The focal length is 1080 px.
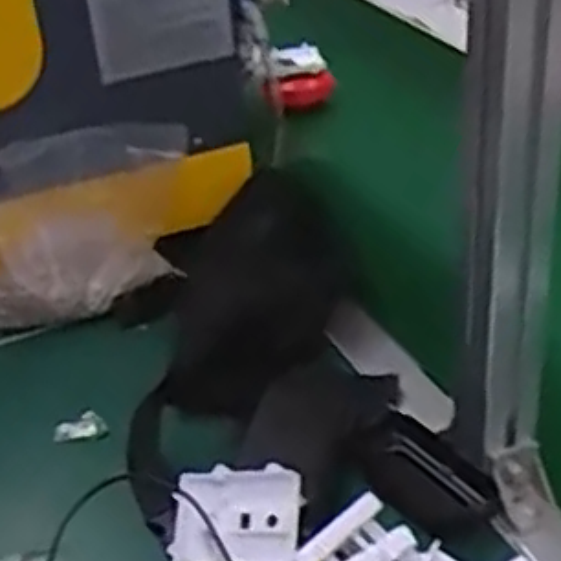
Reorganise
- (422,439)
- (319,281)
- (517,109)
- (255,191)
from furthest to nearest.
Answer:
1. (255,191)
2. (319,281)
3. (422,439)
4. (517,109)

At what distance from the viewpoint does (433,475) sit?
0.708 meters

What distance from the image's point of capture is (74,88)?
893mm

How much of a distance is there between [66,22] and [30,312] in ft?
0.775

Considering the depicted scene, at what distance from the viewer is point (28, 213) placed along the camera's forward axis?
88.1 cm

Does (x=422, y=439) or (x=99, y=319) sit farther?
(x=99, y=319)

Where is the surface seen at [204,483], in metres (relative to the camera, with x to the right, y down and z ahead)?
(-0.048, 0.129, 0.677)

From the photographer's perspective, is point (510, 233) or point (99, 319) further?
point (99, 319)

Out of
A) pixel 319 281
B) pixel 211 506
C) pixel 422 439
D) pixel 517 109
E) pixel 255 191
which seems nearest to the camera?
pixel 517 109

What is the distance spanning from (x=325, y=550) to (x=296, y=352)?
28.9 cm

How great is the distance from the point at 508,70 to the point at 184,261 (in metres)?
0.457

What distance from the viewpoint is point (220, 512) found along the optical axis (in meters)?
0.664

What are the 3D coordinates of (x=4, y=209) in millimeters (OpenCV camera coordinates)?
(-223, -57, 873)

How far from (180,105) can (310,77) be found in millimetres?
332

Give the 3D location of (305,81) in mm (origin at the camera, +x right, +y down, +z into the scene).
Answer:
(28, -224, 1247)

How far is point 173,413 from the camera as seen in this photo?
77.6 centimetres

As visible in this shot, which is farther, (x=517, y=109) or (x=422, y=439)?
(x=422, y=439)

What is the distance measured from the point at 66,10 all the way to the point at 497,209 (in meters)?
0.428

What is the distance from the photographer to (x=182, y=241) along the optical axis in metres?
0.951

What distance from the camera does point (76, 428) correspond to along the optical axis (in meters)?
0.792

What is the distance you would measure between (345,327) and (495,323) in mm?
254

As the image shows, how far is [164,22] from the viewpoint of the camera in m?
0.895

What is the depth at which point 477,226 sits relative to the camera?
0.602m
